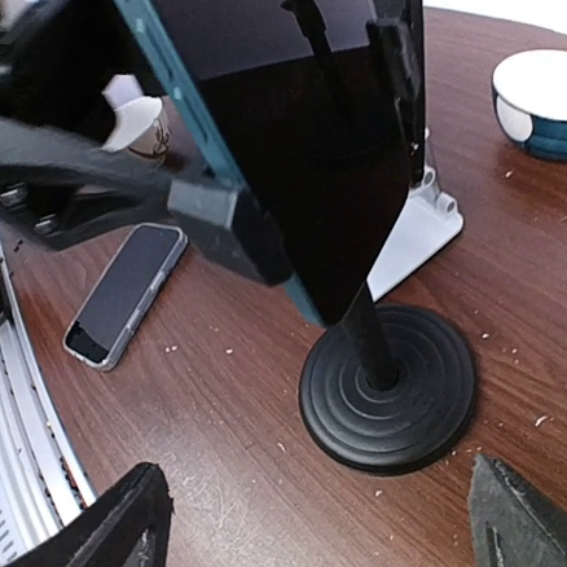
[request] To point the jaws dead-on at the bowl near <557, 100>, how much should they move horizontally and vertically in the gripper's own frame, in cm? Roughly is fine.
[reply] Shift 19 centimeters right and 8 centimeters up.
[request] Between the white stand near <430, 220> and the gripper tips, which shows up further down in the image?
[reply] The gripper tips are further down in the image.
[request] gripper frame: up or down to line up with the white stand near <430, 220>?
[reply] Move down.
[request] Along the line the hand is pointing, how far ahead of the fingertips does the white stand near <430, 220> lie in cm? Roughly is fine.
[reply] 25 centimeters.
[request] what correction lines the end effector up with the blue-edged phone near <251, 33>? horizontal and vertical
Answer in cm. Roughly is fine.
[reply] 1 centimeter left, then 10 centimeters up.
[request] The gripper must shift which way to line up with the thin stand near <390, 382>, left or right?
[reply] Right.
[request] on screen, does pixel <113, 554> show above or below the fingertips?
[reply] In the image, pixel <113, 554> is below the fingertips.
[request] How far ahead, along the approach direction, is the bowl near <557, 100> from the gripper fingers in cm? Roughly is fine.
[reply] 25 centimeters.
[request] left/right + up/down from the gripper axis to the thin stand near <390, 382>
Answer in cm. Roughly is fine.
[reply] It's 4 centimeters right and 8 centimeters down.
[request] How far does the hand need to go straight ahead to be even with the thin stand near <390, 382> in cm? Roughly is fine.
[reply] 13 centimeters.
